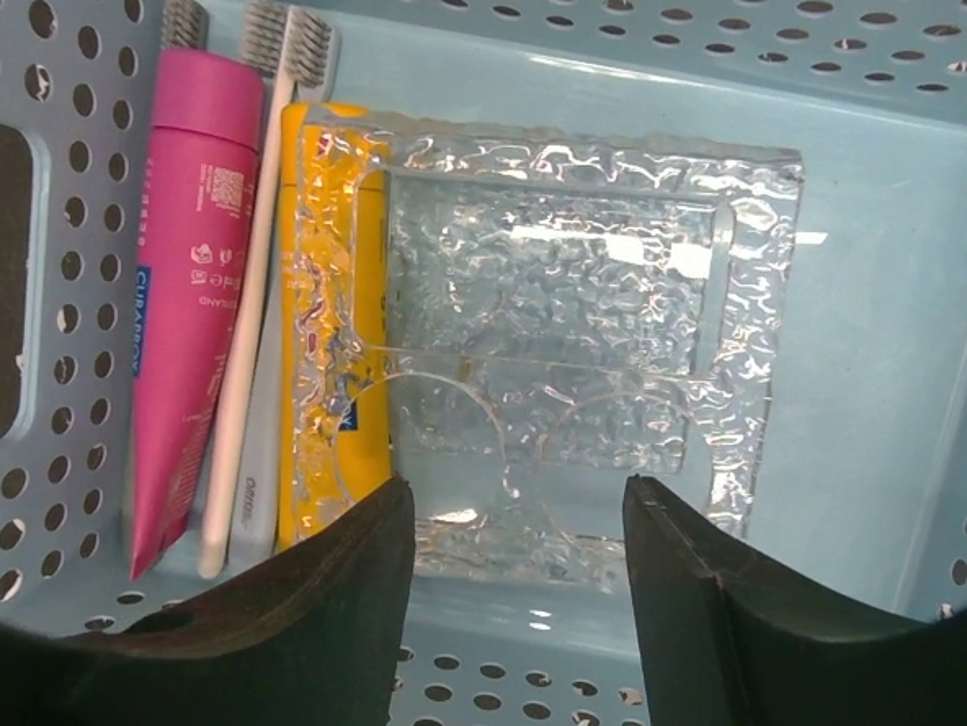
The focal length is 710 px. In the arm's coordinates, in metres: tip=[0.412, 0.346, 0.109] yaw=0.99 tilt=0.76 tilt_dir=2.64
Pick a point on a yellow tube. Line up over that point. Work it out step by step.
Yellow tube: pixel (325, 475)
Where the gripper would land: (519, 422)
Offset right in the picture ≈ -0.059 m
Offset up in the picture ≈ -0.015 m
Picture right, in the arm's axes = (cos(yaw), sin(yaw)) = (cos(0.99), sin(0.99)) = (0.549, 0.836)
Picture up, in the arm's axes = (-sin(yaw), cos(yaw)) = (-0.836, 0.549)
Move = offset right · picture right + offset up · picture up = -0.059 · (0.549, 0.836) + (-0.015) · (-0.836, 0.549) = (-0.020, -0.058) m
Goal = tip + move = (0.412, 0.346) + (-0.020, -0.058) = (0.392, 0.288) m
Length of the move = √((-0.020)² + (-0.058)²) = 0.061 m
Already lined up (within 0.02 m)? 0.061 ≥ 0.02, so no
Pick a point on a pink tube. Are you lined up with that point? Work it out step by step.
Pink tube: pixel (185, 295)
Where the gripper would land: (519, 422)
Offset right in the picture ≈ -0.092 m
Offset up in the picture ≈ 0.040 m
Picture right, in the arm's axes = (cos(yaw), sin(yaw)) = (cos(0.99), sin(0.99)) = (0.549, 0.836)
Picture up, in the arm's axes = (-sin(yaw), cos(yaw)) = (-0.836, 0.549)
Move = offset right · picture right + offset up · picture up = -0.092 · (0.549, 0.836) + 0.040 · (-0.836, 0.549) = (-0.084, -0.055) m
Goal = tip + move = (0.412, 0.346) + (-0.084, -0.055) = (0.328, 0.291) m
Length of the move = √((-0.084)² + (-0.055)²) = 0.100 m
Lined up (within 0.02 m)? 0.100 ≥ 0.02, so no
